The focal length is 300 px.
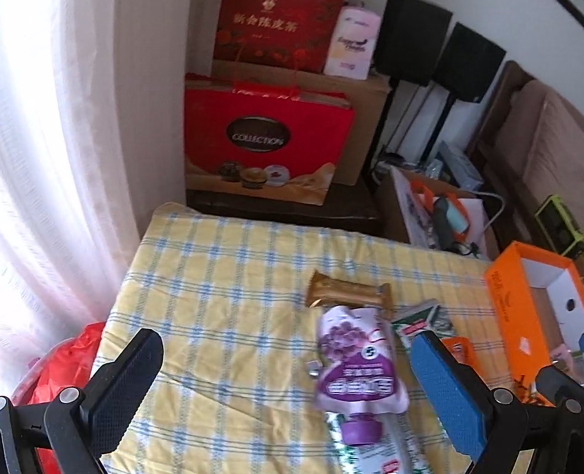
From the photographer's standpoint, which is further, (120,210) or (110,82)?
(120,210)

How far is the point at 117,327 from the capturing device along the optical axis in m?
0.221

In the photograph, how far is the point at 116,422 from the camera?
6.2 centimetres

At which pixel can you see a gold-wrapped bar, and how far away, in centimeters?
(351, 293), 26.6 centimeters

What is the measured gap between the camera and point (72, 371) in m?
0.258

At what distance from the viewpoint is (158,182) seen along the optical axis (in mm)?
377

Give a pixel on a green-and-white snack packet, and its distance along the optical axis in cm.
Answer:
(384, 471), 16.5 cm

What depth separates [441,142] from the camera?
989 mm

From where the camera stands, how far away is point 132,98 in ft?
0.819

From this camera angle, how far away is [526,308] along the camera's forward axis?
24.7 cm

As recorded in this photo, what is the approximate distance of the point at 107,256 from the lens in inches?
11.05

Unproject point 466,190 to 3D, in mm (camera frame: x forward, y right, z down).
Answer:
(827, 560, -155)

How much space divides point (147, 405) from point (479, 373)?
321 mm

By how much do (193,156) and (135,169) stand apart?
9.90 inches

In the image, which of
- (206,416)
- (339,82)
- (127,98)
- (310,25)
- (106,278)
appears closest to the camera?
(206,416)

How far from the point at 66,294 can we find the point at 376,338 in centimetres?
36.1

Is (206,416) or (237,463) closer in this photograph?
(237,463)

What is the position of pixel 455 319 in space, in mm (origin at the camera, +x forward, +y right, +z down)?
(292, 187, 93)

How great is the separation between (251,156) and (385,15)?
478 millimetres

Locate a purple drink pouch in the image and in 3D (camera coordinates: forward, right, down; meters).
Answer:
(356,365), at (0.213, 0.051, 0.101)
